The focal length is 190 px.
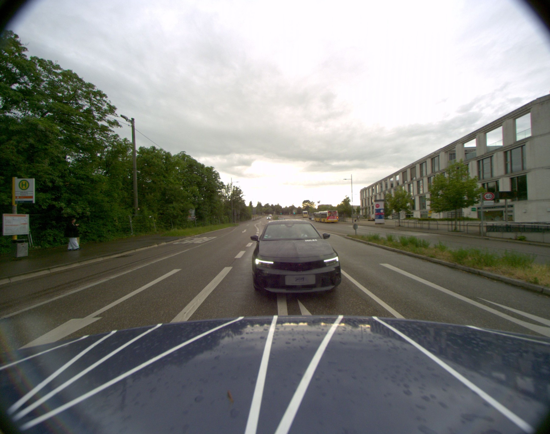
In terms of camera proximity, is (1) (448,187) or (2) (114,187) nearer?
(2) (114,187)

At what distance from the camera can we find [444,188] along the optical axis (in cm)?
1754

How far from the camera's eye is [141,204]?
24.4 meters

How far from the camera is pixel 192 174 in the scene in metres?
33.1

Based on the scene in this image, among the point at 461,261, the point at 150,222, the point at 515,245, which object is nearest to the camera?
the point at 461,261

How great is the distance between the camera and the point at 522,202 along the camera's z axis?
25.3 metres

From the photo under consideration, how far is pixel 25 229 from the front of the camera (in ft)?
26.7

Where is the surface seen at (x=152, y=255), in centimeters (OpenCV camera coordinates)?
(-626, 183, 976)

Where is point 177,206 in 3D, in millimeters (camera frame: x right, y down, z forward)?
(-12411, -1637, 24269)

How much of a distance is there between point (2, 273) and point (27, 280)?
139cm

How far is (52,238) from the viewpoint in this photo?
445 inches

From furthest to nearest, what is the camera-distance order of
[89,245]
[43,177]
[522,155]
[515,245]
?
[522,155] > [89,245] > [515,245] > [43,177]

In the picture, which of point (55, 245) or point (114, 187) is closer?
point (55, 245)

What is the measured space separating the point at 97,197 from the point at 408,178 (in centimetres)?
6409

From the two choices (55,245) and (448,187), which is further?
(448,187)

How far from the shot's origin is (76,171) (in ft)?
40.0

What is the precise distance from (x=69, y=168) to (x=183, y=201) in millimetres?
14472

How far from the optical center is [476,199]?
16.6 metres

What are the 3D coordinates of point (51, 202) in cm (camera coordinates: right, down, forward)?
(-1324, -98, 1138)

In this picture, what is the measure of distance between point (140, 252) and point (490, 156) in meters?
46.2

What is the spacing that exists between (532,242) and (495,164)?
26.5 m

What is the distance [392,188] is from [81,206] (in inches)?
2815

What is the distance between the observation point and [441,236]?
15941 millimetres
